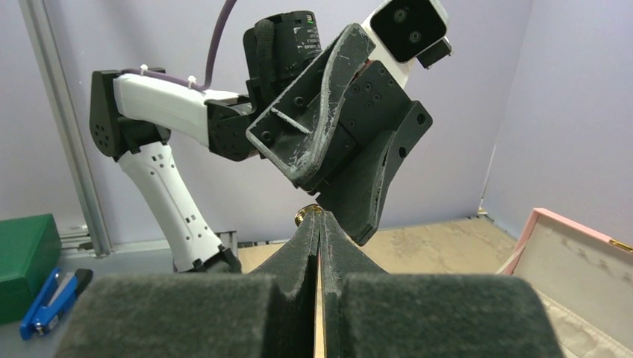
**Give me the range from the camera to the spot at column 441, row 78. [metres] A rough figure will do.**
About 0.80 metres.

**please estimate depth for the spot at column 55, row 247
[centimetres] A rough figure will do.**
Roughly 69 centimetres.

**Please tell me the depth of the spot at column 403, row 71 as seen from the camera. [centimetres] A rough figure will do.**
Estimated at 24 centimetres.

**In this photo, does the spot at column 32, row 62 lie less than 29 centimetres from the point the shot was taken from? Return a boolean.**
false

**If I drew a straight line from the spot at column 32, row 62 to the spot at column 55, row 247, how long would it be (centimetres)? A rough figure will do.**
Somewhere around 38 centimetres.

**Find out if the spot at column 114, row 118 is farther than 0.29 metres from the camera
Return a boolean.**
true

